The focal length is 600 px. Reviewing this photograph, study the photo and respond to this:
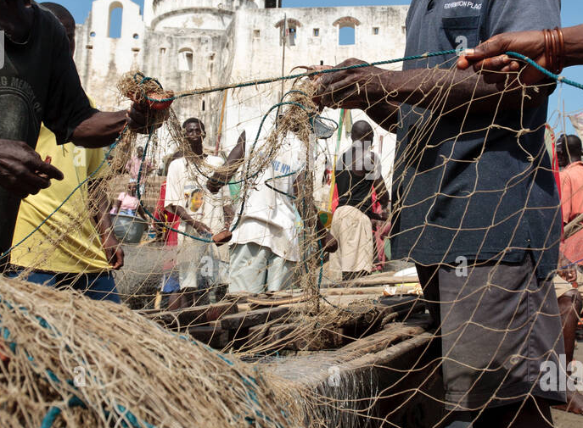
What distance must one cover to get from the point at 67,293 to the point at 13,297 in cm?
18

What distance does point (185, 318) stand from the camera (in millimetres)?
3087

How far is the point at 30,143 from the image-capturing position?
2.78 metres

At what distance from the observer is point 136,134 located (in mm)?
3199

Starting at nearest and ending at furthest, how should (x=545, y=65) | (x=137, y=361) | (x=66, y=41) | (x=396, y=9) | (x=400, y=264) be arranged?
1. (x=137, y=361)
2. (x=545, y=65)
3. (x=66, y=41)
4. (x=400, y=264)
5. (x=396, y=9)

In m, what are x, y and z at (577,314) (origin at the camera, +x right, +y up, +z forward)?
(2.26, -0.79, 4.60)

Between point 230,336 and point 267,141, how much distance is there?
0.99m

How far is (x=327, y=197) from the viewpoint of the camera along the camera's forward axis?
511cm

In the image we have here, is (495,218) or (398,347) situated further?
(398,347)

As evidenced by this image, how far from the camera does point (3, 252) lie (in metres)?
2.73

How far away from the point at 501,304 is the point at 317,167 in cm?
188

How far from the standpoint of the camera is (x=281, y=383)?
5.47 ft

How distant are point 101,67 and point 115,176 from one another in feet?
112

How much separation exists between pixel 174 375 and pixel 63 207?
8.01 feet

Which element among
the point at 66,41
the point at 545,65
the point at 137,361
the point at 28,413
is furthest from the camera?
the point at 66,41

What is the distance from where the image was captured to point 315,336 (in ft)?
9.67

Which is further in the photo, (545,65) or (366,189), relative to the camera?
(366,189)

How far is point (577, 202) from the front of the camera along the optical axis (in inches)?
241

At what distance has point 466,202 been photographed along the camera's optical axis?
215 centimetres

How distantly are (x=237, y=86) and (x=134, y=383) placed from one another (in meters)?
1.70

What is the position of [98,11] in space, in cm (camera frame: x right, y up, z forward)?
(-1223, 1296, 3875)

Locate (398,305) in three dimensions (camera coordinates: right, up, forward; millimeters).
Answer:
(682, -576, 3754)

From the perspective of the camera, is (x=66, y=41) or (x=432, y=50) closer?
(x=432, y=50)
